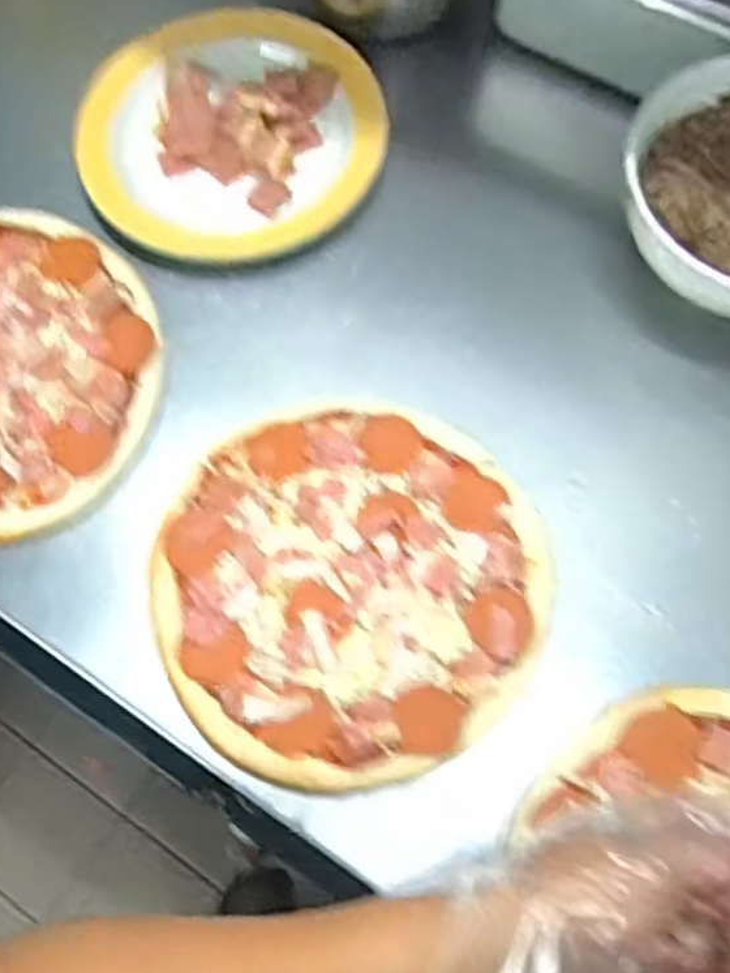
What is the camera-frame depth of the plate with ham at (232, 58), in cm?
67.1
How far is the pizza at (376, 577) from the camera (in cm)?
55.5
